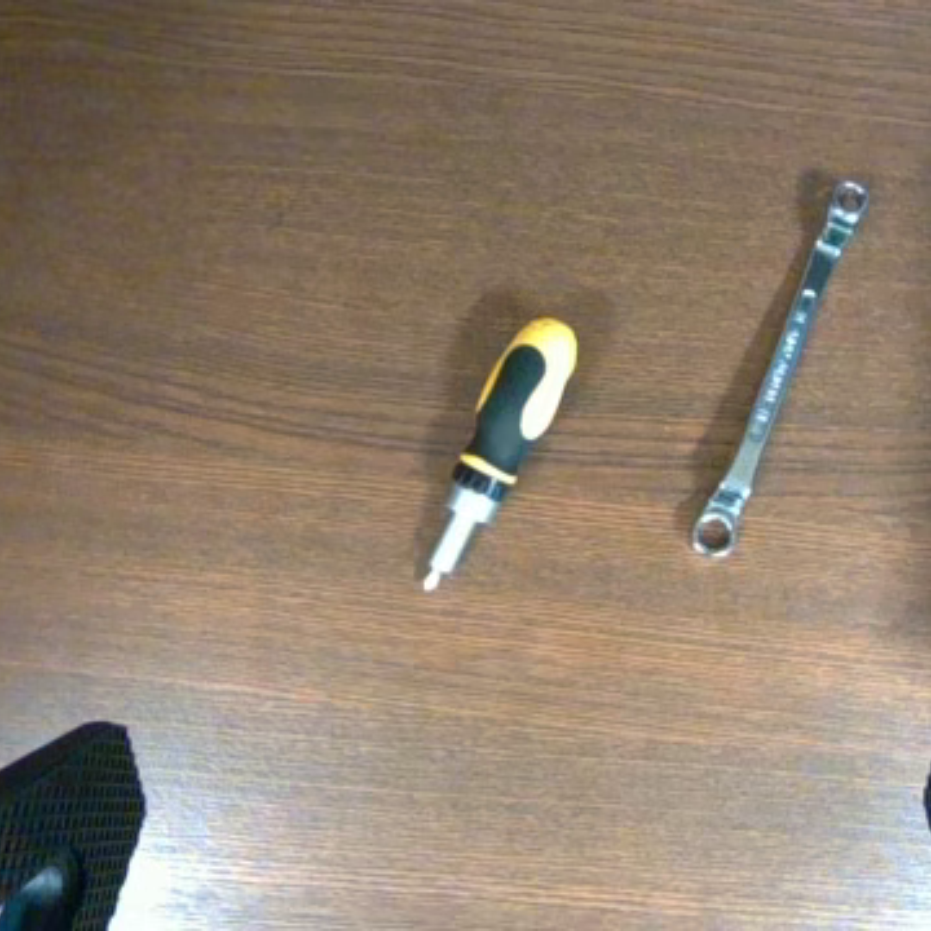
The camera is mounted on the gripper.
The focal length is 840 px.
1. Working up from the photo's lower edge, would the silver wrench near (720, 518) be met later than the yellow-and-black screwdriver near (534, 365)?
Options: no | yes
no
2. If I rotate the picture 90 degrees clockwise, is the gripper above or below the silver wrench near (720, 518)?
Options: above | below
above
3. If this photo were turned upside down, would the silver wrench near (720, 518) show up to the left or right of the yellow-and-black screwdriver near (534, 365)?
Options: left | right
left
